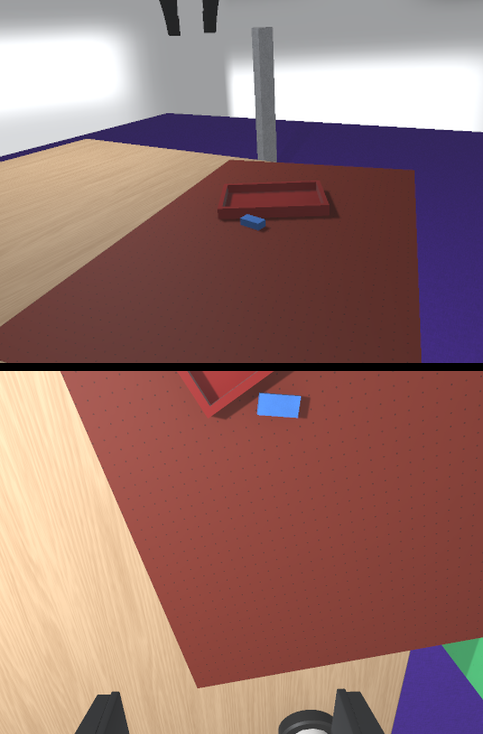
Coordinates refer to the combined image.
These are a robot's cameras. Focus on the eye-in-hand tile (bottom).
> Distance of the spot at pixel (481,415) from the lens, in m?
~0.334 meters
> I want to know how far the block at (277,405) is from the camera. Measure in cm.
~31.3 centimeters
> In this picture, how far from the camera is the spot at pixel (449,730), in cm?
~184.3 centimeters
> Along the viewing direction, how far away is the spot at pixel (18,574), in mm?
~399 millimeters
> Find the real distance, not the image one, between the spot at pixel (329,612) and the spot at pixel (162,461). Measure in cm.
~26.3 centimeters
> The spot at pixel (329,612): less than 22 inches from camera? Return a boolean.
true
